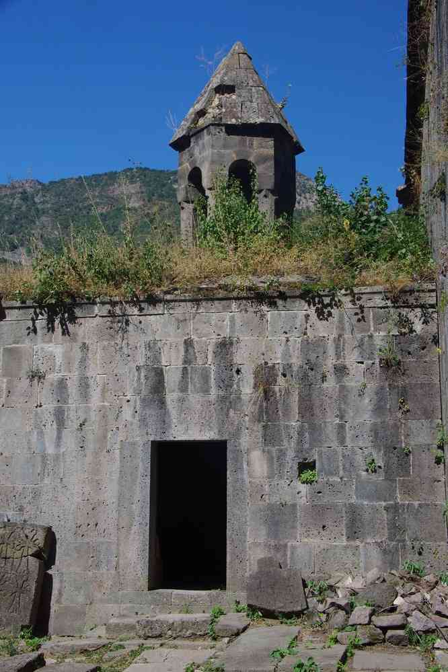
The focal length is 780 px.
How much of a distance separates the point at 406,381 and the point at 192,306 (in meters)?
2.49

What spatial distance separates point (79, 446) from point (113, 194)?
1423 inches

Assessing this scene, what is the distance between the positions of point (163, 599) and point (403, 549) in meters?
2.56

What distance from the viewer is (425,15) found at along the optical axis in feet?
29.5

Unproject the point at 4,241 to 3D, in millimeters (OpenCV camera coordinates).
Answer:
(-3128, -1341, 11094)

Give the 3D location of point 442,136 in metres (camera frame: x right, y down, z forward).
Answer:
(2.11, -1.92, 7.52)

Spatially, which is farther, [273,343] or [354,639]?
[273,343]

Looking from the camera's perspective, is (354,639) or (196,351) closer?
(354,639)

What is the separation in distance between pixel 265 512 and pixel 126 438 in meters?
1.73

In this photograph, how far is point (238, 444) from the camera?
27.6 feet

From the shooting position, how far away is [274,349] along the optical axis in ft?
28.0

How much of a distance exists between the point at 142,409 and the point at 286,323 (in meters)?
1.85

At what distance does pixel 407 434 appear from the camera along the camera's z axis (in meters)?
8.12

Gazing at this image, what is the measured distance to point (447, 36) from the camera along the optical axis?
729 cm

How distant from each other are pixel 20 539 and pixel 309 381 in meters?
3.55

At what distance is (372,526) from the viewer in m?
8.02

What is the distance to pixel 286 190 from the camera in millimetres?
11719

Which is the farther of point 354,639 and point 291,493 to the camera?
point 291,493

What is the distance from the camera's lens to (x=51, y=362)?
29.4 feet

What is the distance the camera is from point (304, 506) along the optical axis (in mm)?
8180

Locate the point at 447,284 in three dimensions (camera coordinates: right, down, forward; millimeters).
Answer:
(2162, -494, 7531)
